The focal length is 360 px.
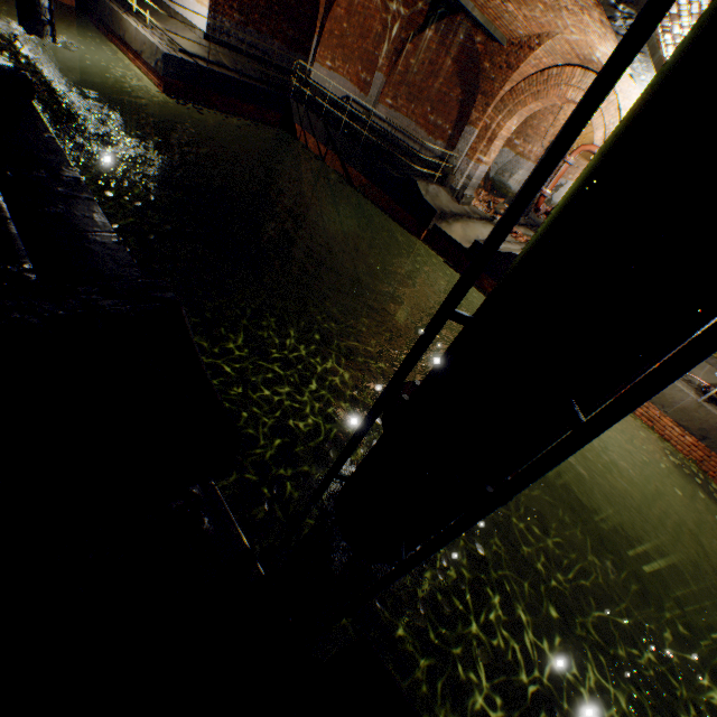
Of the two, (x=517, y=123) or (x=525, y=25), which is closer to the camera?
(x=525, y=25)

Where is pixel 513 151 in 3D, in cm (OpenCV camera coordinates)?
(712, -949, 1645)

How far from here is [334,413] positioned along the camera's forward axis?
1058 centimetres

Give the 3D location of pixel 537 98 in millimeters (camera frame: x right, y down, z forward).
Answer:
(5541, -8077, 11117)

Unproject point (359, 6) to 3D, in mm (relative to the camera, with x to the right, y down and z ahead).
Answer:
(23, -14366, 14617)

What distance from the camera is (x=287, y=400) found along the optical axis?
1041 centimetres

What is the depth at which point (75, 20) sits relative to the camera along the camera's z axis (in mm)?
16656

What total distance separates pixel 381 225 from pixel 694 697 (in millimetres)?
15504

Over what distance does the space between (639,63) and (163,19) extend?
1769 cm

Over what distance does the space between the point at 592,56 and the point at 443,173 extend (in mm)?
4960

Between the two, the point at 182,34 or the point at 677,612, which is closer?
the point at 677,612

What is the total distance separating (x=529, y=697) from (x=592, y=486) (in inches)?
212

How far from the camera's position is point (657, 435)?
893 cm

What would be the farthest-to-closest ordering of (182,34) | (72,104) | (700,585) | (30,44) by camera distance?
(72,104), (182,34), (30,44), (700,585)

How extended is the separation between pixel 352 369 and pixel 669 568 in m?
10.2

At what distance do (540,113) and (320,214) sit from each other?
10149 millimetres

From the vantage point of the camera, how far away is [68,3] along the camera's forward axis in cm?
1620

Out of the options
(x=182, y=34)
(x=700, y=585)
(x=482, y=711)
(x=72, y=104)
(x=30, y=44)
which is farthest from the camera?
(x=72, y=104)

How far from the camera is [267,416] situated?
9.71m

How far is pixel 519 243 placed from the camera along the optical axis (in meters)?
13.2

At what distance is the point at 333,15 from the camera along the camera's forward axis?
15555 mm

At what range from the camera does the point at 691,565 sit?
9.02 m

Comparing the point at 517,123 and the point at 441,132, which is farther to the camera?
the point at 441,132
